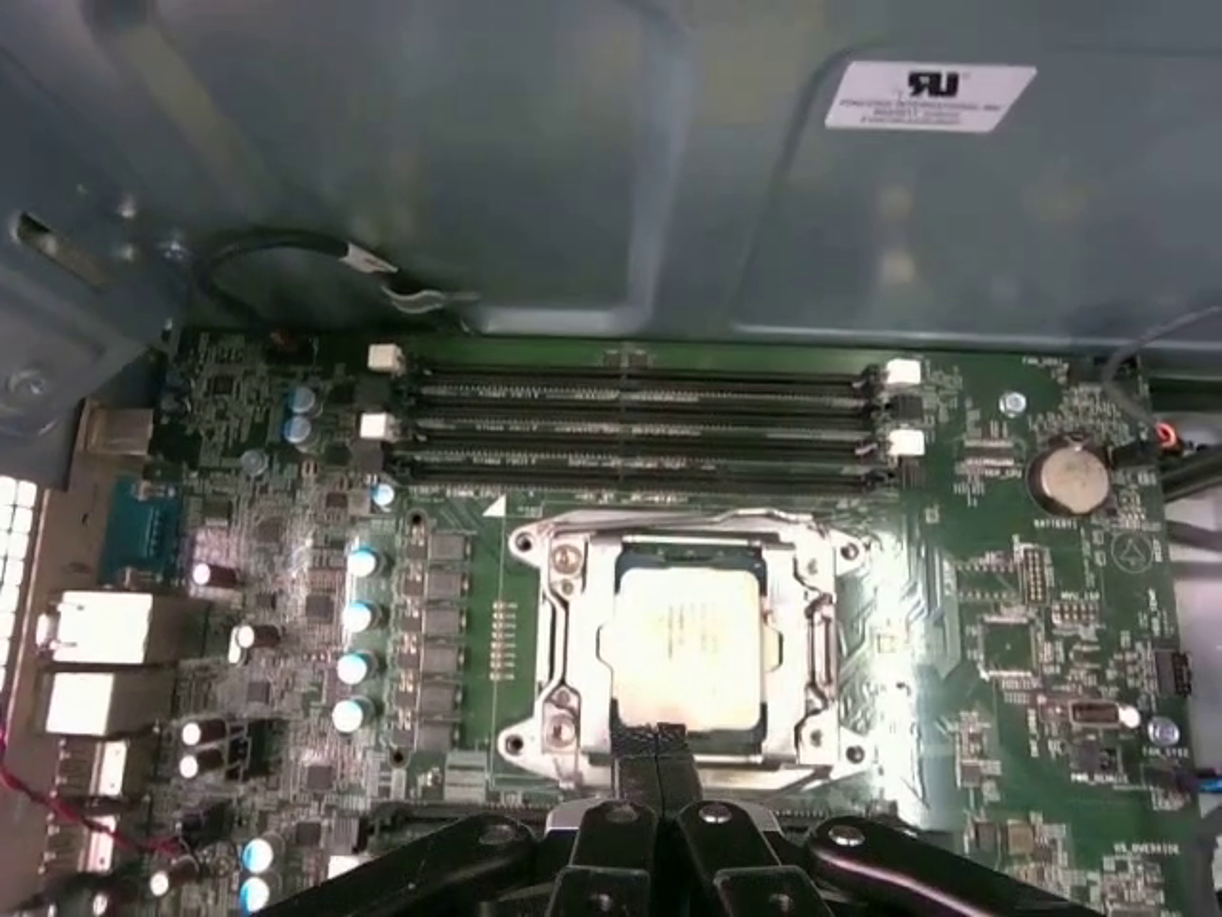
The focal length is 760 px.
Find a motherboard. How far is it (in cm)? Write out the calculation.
Location: (461, 554)
Opposite edges: (195, 622), (1175, 624)
Apparent size = sqrt((1175 - 195)^2 + (624 - 622)^2) = 980 px
True size ≈ 28.0 cm
Depth = focal length * true size / apparent size = 760 * 28.0 / 980 = 21.7 cm
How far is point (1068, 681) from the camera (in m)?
0.21
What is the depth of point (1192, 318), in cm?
19.9
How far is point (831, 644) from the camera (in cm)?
21.0
